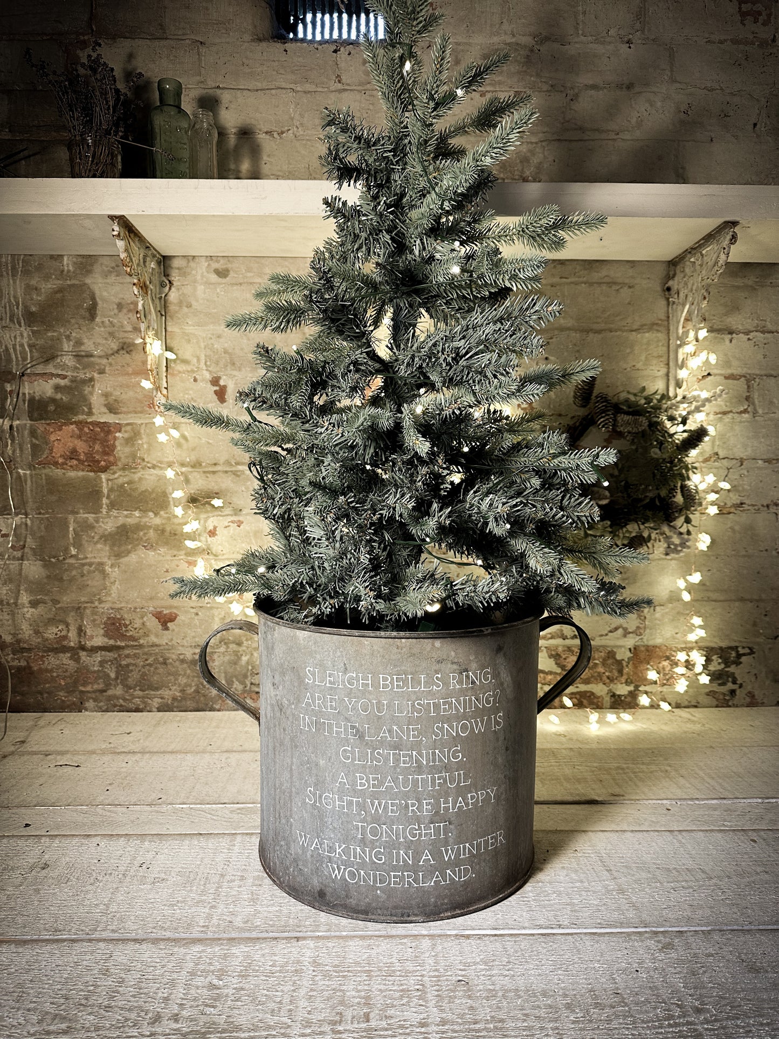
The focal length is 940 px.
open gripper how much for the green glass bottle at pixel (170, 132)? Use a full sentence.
A grasp on the green glass bottle at pixel (170, 132) requires a jaw opening of about 4.6 centimetres.
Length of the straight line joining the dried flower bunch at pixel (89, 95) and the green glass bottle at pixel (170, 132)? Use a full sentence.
A straight line from the dried flower bunch at pixel (89, 95) to the green glass bottle at pixel (170, 132) would be 9.8 centimetres long.
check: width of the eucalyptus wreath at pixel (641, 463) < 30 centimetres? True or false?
true
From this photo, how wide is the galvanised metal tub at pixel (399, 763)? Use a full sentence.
The span of the galvanised metal tub at pixel (399, 763) from edge to edge is 33.0 centimetres.
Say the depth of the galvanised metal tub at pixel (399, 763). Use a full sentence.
The galvanised metal tub at pixel (399, 763) is at a depth of 78.0 centimetres.
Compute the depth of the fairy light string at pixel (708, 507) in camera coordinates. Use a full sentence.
From where the picture was taken, the fairy light string at pixel (708, 507) is about 128.0 centimetres away.
